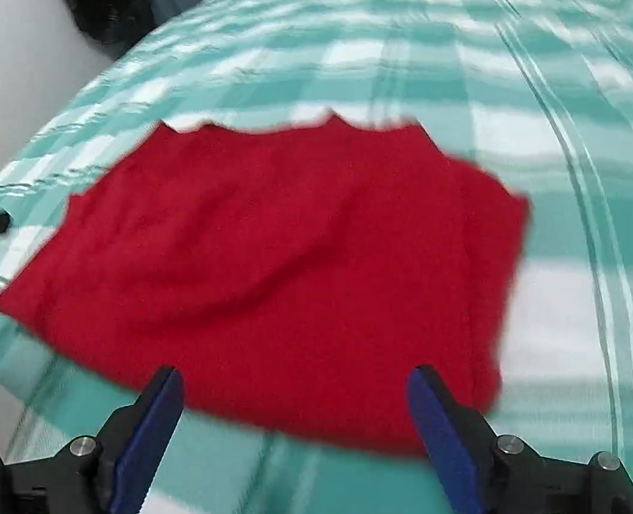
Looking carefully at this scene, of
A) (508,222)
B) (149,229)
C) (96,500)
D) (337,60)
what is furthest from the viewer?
(337,60)

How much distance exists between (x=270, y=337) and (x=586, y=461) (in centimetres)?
17.4

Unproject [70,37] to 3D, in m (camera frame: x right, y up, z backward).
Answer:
(-1.557, 1.461, -1.707)

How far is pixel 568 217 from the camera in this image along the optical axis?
0.675 ft

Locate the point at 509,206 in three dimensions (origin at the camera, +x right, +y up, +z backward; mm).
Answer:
(124, 33, -215)

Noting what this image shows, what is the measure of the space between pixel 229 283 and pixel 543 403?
0.607 ft

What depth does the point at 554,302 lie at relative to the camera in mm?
175

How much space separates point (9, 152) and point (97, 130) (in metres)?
1.696

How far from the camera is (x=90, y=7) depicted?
1.627m

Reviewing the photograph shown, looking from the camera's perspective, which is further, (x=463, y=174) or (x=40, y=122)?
(x=40, y=122)

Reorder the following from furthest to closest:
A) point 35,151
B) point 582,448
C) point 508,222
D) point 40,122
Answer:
point 40,122 > point 35,151 > point 508,222 > point 582,448

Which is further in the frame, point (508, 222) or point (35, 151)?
point (35, 151)

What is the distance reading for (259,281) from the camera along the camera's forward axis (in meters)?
0.215

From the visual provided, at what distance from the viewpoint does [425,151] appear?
0.861 feet

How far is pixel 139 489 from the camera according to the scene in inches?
2.61

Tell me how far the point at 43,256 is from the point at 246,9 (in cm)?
80.8

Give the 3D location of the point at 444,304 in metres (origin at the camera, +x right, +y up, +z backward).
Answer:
(0.066, -0.024, -0.183)

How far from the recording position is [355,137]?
11.29 inches

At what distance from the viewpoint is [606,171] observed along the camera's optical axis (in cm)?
22.0

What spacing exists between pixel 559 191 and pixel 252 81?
363mm

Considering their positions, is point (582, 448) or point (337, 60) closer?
point (582, 448)

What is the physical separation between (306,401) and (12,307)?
0.274 metres

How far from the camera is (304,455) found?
149 mm
